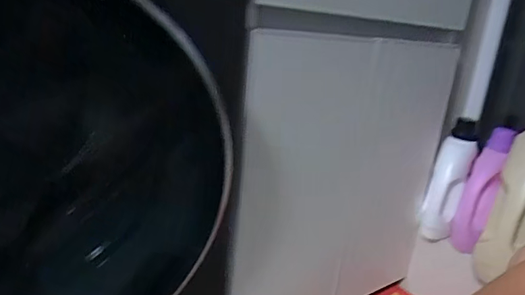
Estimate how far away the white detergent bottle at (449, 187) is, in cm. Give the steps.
Edge pixels: (470, 118), (427, 240)
Physical size ≈ 32.6 cm
Size in the image = √((470 − 427)² + (240 − 118)²) = 129 px
Focal length ≈ 440 px
Distance = focal length × physical size / size in the image = 440 × 32.6 / 129 = 111.2 cm
